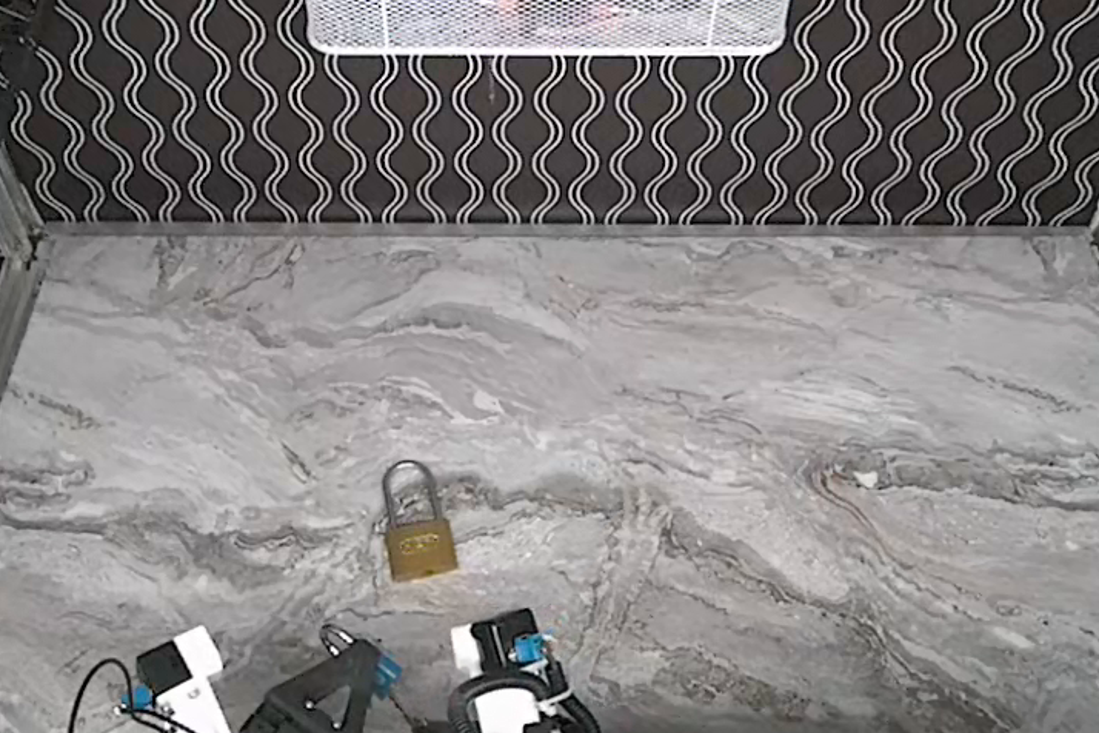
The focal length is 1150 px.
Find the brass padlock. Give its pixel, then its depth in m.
(414, 545), 0.982 m
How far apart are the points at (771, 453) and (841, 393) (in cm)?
10.4
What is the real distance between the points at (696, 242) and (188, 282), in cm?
53.4
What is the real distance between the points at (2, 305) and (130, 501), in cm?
34.7
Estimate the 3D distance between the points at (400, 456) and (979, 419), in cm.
54.2
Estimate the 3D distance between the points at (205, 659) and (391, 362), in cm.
44.7
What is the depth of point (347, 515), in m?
1.01
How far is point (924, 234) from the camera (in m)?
1.25
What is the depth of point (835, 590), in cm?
96.8
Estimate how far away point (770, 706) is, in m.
0.91
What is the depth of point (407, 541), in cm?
98.6
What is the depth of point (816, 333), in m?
1.15
